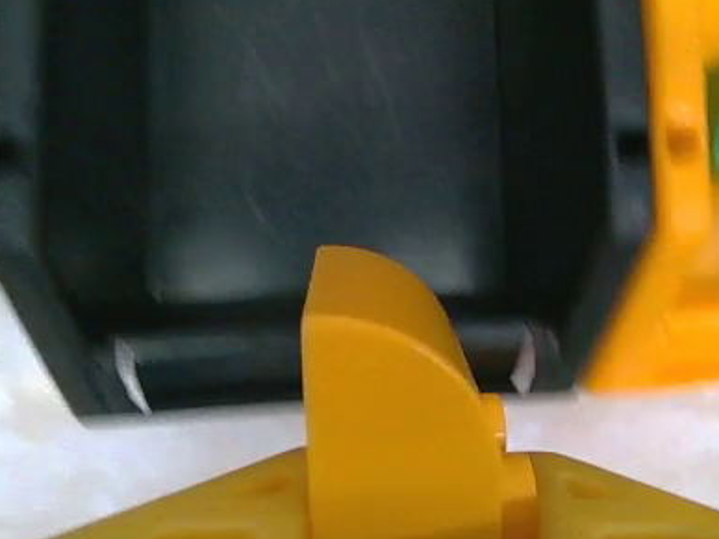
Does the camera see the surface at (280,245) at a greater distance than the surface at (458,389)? Yes.
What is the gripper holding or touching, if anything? The gripper appears to be holding a yellow-orange block with one curved side.
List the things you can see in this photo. Black bin, orange-yellow bin, curved yellow block, yellow gripper fingers, pale surface, bit of green
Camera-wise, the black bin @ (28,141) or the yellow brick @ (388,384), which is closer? The yellow brick is nearer.
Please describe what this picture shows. A yellow gripper holds a curved yellow-orange block in front of an empty-looking black bin, with part of an orange-yellow bin to the right on a pale surface.
